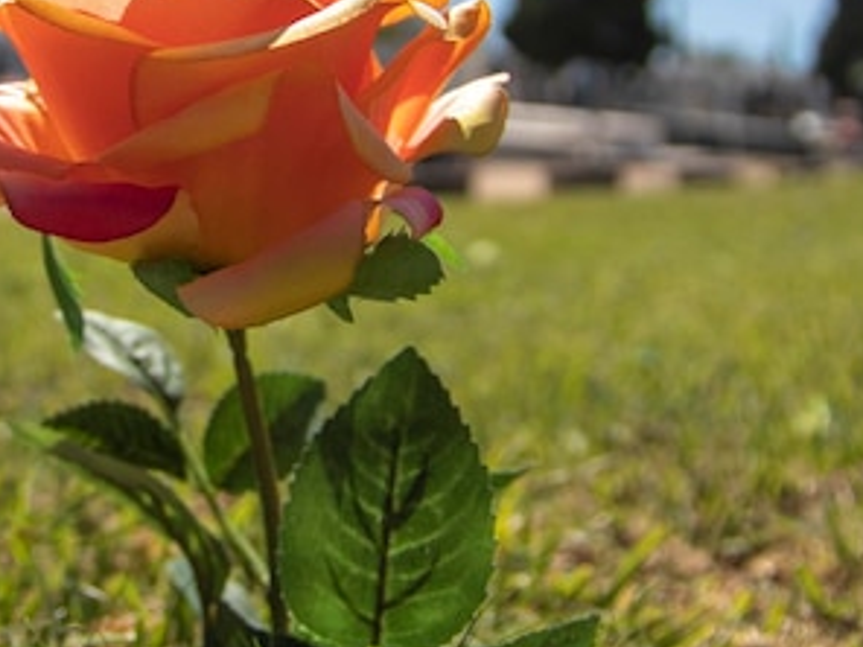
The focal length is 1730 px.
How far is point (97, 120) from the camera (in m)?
0.308
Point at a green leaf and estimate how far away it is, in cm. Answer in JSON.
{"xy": [389, 520], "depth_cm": 32.6}
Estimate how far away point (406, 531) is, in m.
0.327
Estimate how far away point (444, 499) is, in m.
0.323
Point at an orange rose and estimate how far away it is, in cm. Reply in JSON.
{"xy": [214, 100], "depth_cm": 28.8}
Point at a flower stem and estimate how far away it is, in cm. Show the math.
Pixel: (263, 470)
Edge pixels: (240, 330), (284, 633)
Span in pixels = sqrt((284 - 240)^2 + (633 - 330)^2) = 306 px
Real span ≈ 6.1 cm
Depth = focal length * real span / span in pixels = 1730 * 6.1 / 306 = 34.5 cm
